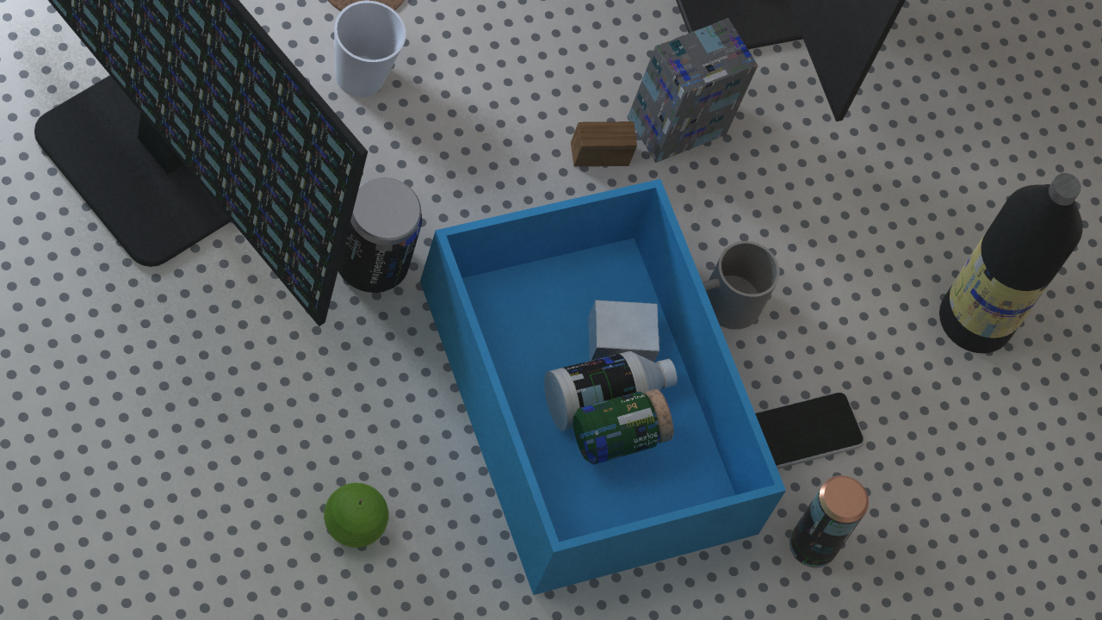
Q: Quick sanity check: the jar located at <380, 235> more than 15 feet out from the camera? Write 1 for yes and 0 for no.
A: 0
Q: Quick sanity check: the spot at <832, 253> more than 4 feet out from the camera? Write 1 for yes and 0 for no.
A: 1
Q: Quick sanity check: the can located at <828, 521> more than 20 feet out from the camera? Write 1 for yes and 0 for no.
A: 0
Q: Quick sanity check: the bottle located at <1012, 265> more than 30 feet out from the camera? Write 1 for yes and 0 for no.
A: 0
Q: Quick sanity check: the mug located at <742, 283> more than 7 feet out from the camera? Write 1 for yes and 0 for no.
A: 1
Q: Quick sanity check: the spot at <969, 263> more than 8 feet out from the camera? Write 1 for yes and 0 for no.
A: 1
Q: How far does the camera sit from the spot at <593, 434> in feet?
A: 10.2 feet.
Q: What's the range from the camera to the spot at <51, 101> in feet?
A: 10.8 feet.
